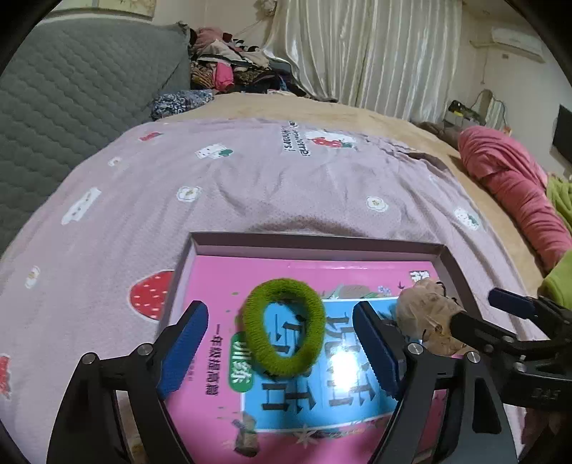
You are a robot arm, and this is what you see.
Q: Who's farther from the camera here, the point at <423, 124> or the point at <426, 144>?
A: point at <423, 124>
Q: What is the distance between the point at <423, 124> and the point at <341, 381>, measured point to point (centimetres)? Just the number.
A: 171.8
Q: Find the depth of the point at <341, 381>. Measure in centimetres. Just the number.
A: 14.6
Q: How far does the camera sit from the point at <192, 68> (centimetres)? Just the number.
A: 102.3
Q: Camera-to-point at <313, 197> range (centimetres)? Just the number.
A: 29.5
